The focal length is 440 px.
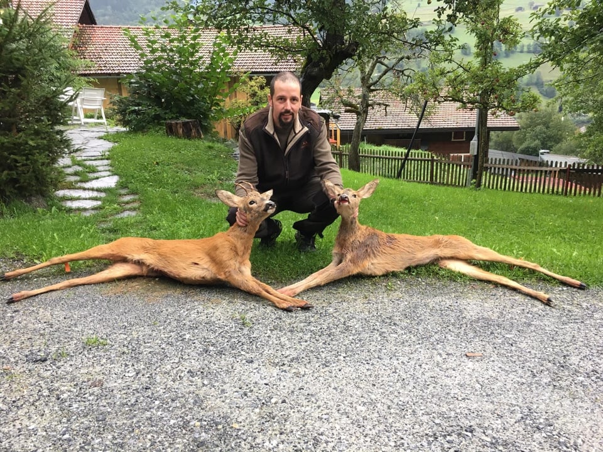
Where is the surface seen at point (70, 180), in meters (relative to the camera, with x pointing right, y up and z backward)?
(-4.13, 0.81, -7.79)

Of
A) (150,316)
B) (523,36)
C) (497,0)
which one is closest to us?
(150,316)

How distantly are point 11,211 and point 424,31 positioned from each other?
8.18 meters

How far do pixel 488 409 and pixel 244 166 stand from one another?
307 centimetres

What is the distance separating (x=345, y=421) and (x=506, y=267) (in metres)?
3.13

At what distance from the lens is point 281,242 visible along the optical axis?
5.37 meters

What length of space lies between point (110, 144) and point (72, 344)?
29.5 ft

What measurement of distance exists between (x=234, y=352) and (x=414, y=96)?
17408 mm

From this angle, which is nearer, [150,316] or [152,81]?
[150,316]

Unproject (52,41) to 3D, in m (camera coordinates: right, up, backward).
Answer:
(-3.61, 2.67, -6.33)

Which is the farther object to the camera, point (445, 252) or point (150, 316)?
point (445, 252)

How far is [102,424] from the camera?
2.27 m

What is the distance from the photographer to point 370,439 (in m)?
2.20

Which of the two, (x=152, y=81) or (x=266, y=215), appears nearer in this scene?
(x=266, y=215)

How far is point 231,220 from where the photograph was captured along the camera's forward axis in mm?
4410

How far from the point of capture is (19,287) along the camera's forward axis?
396cm

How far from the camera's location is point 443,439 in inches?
86.9

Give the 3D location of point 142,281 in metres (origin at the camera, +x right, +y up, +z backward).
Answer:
(-1.50, -0.53, -4.13)

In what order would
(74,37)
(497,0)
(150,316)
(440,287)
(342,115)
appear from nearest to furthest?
(150,316), (440,287), (497,0), (74,37), (342,115)

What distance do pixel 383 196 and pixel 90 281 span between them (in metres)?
6.73

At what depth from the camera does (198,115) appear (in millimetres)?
13062

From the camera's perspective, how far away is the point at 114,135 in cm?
1198

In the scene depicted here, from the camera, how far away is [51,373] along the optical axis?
2709mm
